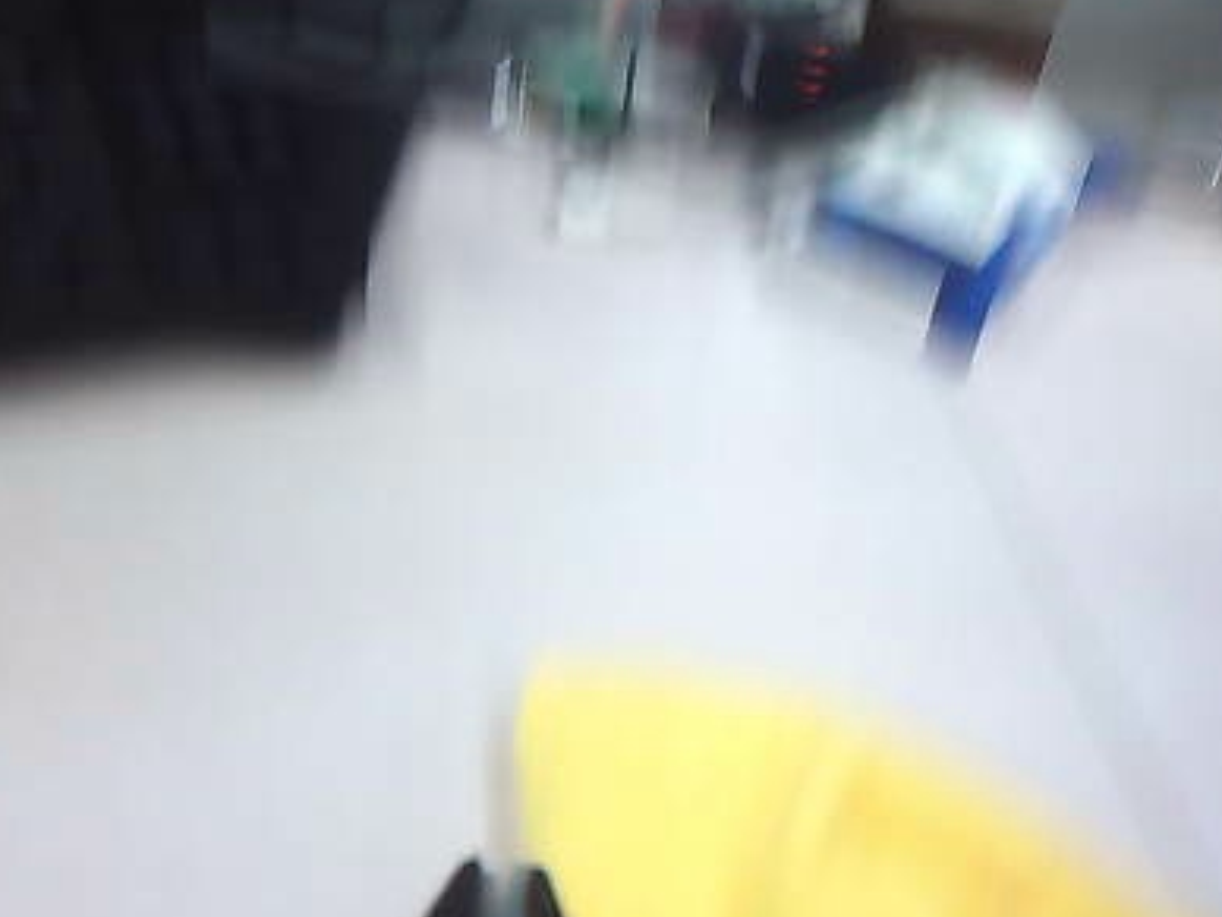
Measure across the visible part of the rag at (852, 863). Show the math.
Actual size ≈ 12.6 cm
Edge pixels: (533, 863), (1097, 863)
Size in the image = 1097 - 533 = 564 px
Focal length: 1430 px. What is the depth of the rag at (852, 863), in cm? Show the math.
Depth = focal length * actual size / size in the image = 1430 * 12.6 / 564 = 31.9 cm
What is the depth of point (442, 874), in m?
0.34
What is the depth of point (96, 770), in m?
0.35
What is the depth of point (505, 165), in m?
0.64
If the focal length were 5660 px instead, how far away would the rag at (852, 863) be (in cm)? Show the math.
Depth = focal length * actual size / size in the image = 5660 * 12.6 / 564 = 126.4 cm
